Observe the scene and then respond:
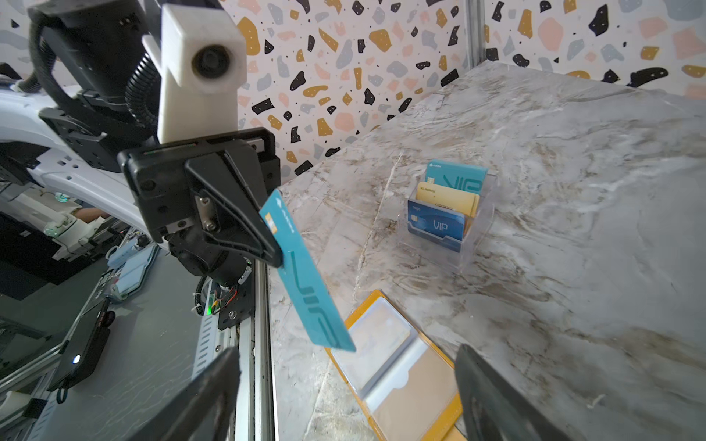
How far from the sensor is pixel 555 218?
1.061ft

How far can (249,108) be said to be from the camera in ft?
2.080

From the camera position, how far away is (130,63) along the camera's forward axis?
17.6 cm

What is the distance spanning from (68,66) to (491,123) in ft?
1.912

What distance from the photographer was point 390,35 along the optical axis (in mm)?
631

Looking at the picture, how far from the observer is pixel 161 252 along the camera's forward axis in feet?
2.334

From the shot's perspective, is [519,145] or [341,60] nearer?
[519,145]

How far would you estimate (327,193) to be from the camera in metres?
0.572

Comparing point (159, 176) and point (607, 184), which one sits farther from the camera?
point (607, 184)

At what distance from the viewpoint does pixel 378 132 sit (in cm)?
65.8

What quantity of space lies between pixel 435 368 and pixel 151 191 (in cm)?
29.5

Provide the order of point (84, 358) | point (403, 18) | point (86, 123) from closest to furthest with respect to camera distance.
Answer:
point (86, 123) < point (84, 358) < point (403, 18)

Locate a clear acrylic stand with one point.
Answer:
[447, 213]

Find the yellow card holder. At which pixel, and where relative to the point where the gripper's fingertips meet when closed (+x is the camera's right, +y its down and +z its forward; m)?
[401, 374], offset (0.060, 0.112, 0.180)

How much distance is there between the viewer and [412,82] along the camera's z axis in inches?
27.81

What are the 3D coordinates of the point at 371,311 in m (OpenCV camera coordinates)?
(0.032, 0.118, 0.332)

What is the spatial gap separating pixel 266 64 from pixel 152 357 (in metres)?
0.624

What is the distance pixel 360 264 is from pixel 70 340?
0.680m

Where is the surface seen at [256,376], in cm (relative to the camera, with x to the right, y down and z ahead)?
(-13.0, 21.1, 35.1)
